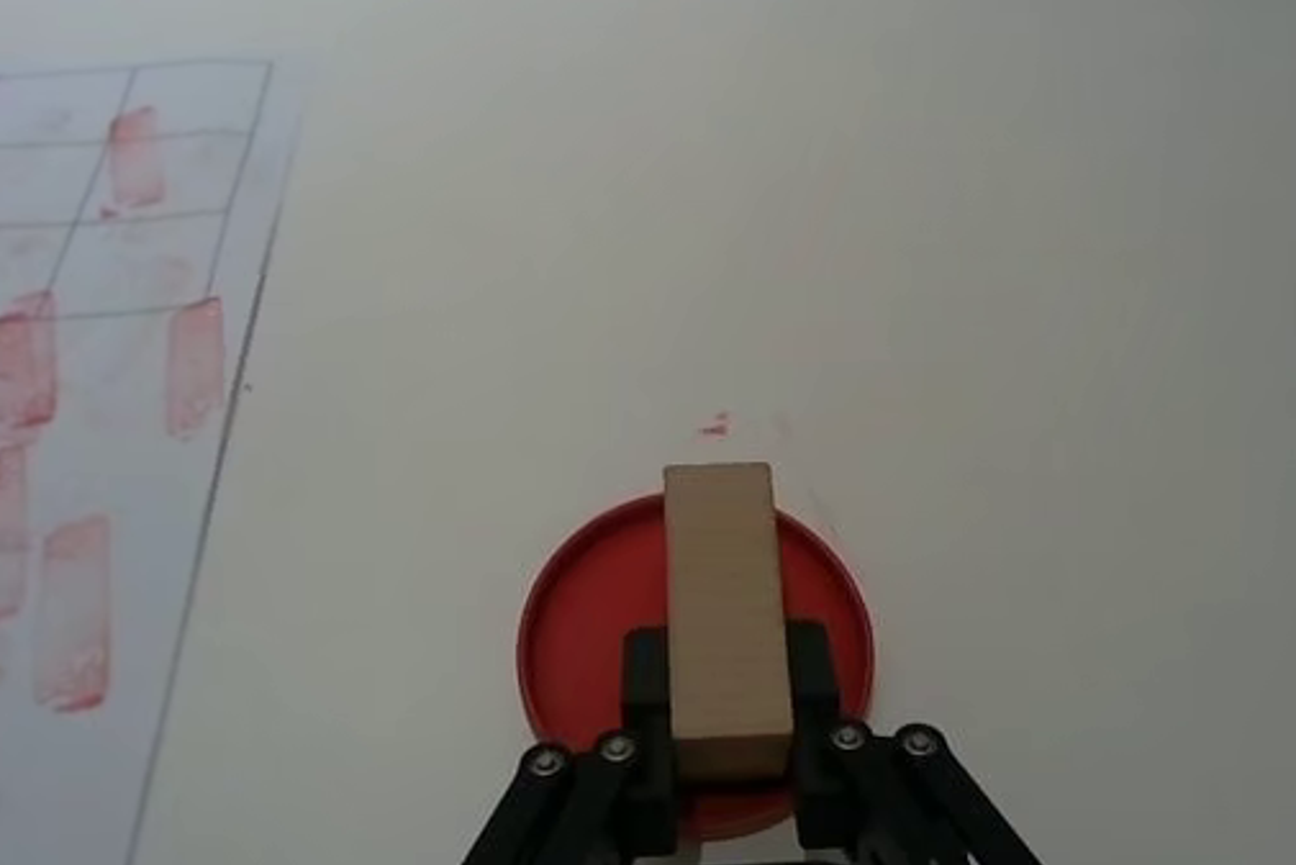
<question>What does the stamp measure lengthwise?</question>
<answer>5.2 cm</answer>
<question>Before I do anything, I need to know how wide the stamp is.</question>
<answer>1.9 cm</answer>
